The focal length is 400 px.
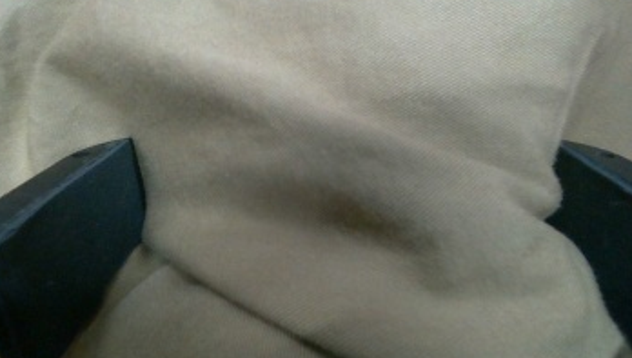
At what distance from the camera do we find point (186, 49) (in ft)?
0.266

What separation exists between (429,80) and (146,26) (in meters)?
0.060

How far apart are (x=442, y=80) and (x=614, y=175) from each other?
35 millimetres

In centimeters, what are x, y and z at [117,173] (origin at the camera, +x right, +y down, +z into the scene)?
(-4.0, -0.1, 7.8)

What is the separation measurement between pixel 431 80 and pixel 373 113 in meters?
0.013

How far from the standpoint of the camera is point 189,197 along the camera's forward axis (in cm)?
8.3

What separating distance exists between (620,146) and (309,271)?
78 millimetres

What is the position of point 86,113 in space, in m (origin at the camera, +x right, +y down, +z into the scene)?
(-0.051, -0.015, 0.087)

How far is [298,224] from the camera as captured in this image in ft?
0.257

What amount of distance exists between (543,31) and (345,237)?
6.0 centimetres

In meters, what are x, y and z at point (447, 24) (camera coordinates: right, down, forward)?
(0.027, -0.031, 0.082)

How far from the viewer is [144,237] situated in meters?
0.085

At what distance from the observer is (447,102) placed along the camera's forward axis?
79mm

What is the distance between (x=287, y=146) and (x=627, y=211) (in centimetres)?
6.1

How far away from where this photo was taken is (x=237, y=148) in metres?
0.080

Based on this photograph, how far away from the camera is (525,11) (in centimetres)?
8.4

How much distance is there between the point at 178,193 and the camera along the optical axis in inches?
3.28

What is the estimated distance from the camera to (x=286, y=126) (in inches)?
3.03
